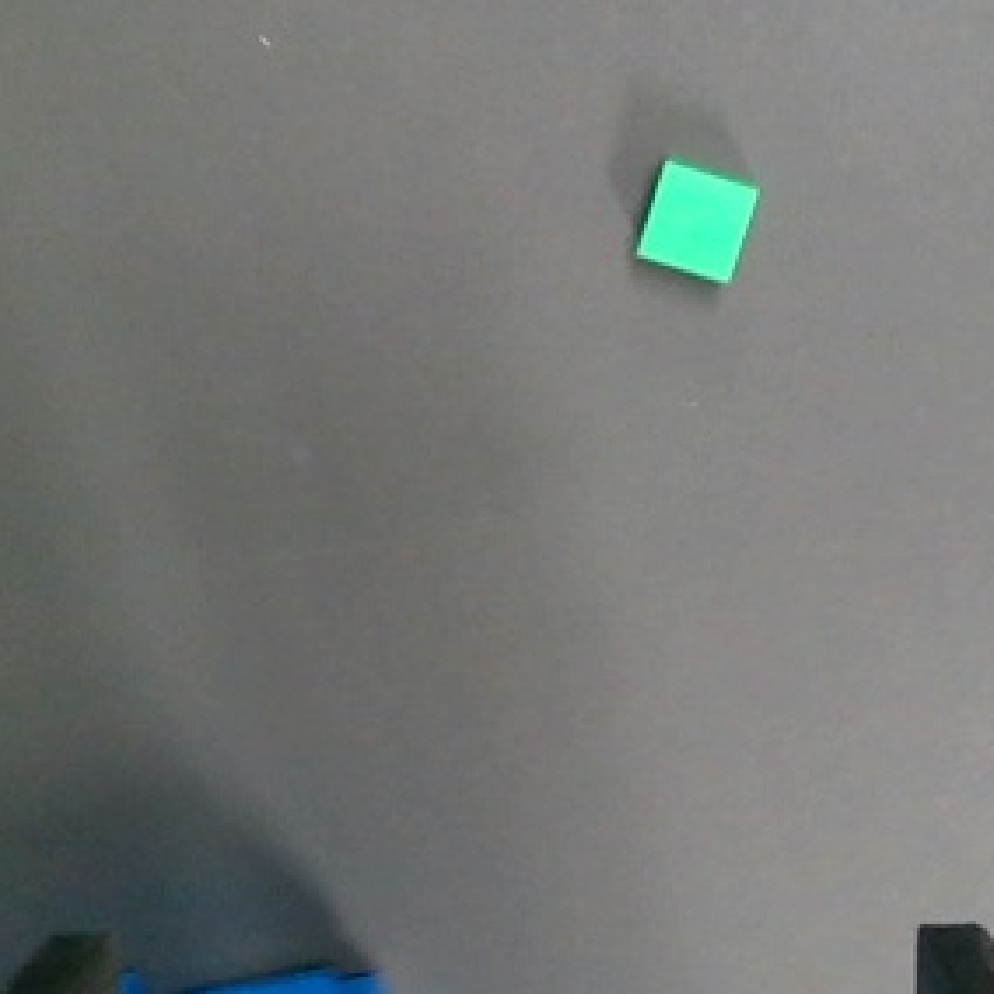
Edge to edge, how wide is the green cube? 1.4 inches
